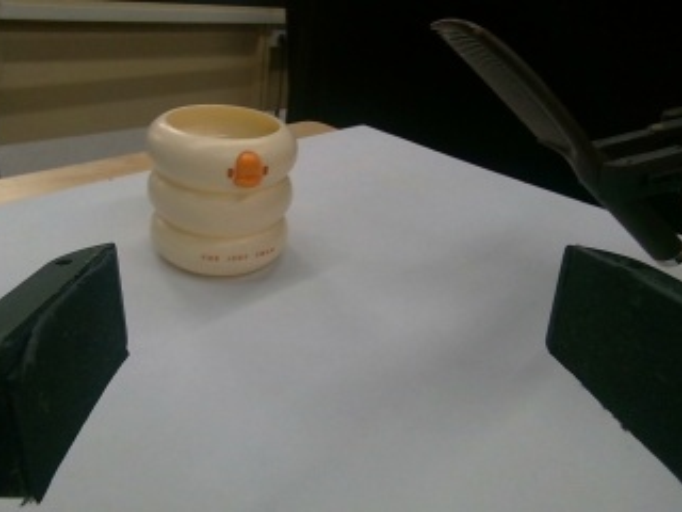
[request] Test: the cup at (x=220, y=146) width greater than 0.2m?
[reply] no
